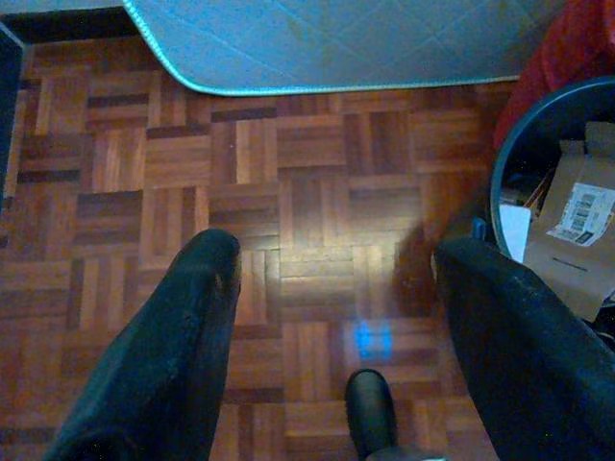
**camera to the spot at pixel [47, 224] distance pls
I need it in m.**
0.710 m.

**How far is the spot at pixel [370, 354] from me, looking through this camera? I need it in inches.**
25.1 in.

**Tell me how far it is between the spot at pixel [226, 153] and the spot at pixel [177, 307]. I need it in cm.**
67.7 cm.

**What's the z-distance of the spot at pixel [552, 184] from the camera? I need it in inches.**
19.3 in.

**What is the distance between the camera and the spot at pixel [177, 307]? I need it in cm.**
6.5 cm.

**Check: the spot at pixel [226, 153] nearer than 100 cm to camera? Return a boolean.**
True

